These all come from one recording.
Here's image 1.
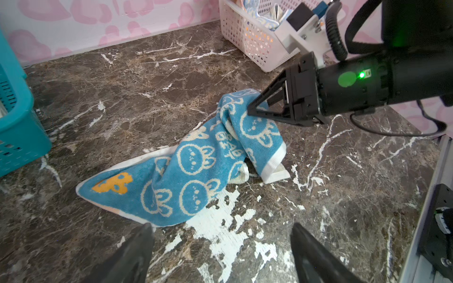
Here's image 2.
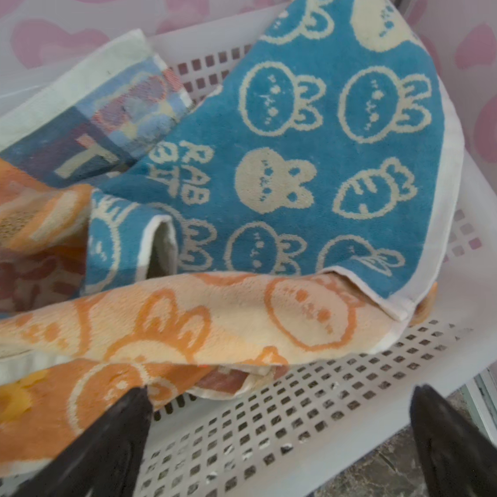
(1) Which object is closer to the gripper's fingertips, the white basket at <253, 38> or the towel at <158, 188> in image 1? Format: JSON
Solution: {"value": "towel"}
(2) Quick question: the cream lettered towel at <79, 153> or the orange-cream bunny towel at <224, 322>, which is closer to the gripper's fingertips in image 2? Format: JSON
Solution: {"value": "orange-cream bunny towel"}
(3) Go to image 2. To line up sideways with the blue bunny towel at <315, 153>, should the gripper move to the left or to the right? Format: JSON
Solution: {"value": "right"}
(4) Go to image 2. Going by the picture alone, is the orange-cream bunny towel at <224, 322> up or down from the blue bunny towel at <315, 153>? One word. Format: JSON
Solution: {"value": "down"}
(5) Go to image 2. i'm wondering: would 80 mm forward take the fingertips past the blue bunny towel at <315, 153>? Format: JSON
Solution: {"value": false}
